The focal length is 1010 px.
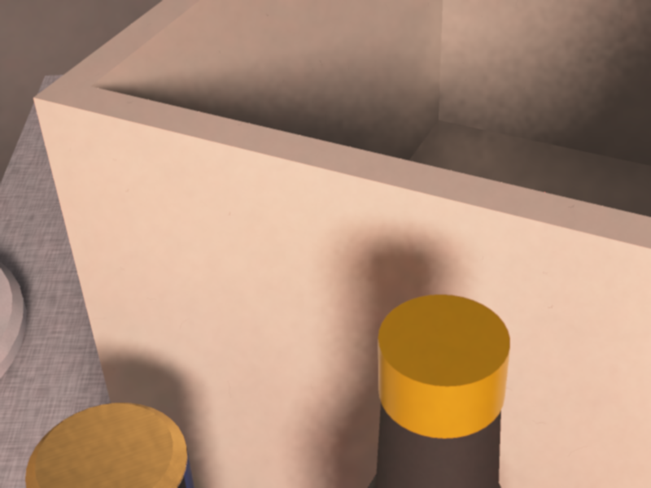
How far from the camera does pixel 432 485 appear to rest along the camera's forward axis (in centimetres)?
24.1

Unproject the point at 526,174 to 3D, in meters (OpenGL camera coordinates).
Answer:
(0.133, 0.046, -0.672)

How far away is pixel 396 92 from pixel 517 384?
13.43 inches

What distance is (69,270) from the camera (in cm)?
61.7

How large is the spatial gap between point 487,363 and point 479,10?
0.478 meters

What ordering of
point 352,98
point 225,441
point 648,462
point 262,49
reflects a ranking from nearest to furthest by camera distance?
point 648,462 < point 225,441 < point 262,49 < point 352,98

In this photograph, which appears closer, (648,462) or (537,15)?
(648,462)

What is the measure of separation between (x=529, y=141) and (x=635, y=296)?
43.4cm

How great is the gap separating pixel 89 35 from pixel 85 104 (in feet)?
6.523

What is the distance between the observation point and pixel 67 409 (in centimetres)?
52.9

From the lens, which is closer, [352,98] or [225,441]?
[225,441]

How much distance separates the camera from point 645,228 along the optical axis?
276 mm

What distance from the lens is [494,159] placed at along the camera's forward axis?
687 mm

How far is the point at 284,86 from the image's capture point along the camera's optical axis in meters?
0.487

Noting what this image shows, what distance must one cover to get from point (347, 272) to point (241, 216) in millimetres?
40

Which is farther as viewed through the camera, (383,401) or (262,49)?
(262,49)

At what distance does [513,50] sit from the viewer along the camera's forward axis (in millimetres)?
669

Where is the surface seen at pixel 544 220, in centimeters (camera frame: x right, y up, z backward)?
(6.1, 0.7, -28.1)

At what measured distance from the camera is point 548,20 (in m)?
0.645

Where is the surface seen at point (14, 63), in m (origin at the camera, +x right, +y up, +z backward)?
(-0.659, 0.382, -2.145)

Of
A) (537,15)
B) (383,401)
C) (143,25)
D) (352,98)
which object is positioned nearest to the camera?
(383,401)

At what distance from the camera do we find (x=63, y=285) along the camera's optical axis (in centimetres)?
60.7

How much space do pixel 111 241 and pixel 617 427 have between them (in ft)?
0.618
